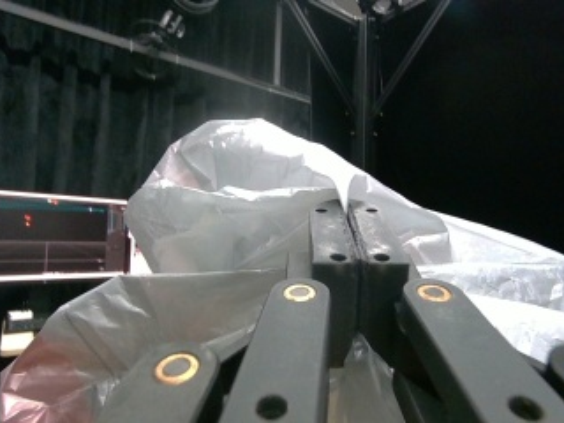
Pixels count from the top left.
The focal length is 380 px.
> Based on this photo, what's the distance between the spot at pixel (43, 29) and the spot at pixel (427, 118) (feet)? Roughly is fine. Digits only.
6
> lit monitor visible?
Yes
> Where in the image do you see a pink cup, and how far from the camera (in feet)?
No pink cup in this image
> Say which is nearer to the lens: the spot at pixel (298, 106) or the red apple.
Red apple not visible
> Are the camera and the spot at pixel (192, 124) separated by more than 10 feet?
No
